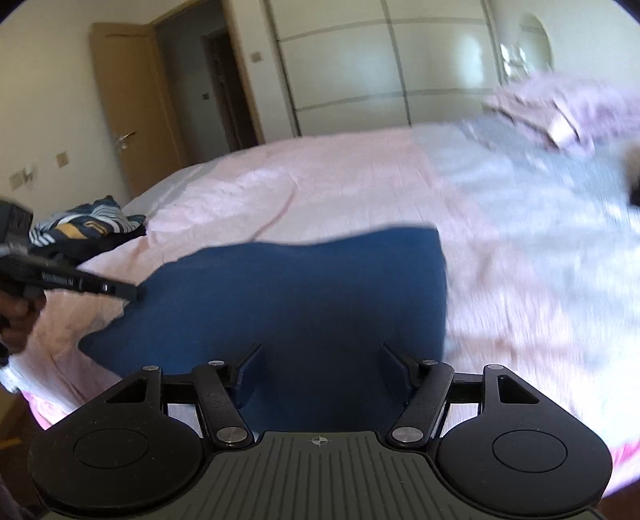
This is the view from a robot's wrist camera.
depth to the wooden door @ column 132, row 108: 1.73 meters.
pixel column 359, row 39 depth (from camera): 1.68 meters.
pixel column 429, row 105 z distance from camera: 1.89 meters.
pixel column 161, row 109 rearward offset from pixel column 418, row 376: 1.99 meters.
